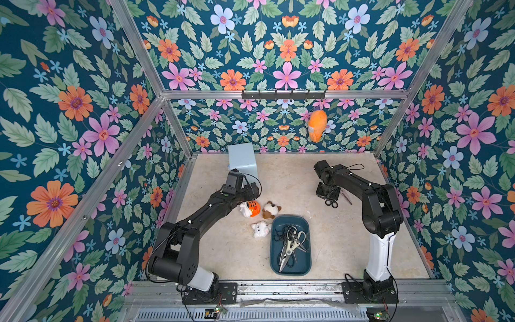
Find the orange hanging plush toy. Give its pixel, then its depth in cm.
(317, 120), 98.5 cm
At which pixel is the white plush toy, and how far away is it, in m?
(261, 229), 0.879 m
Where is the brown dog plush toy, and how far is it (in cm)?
(270, 210), 94.6 cm
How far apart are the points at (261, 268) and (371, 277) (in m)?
0.412
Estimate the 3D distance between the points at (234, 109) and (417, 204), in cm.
101.5
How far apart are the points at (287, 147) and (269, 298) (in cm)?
81.0
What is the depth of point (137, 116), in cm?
82.4
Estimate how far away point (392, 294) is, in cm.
74.2
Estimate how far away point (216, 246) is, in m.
0.875
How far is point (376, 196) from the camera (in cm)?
55.3
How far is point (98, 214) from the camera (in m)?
0.639
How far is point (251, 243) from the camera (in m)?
0.878
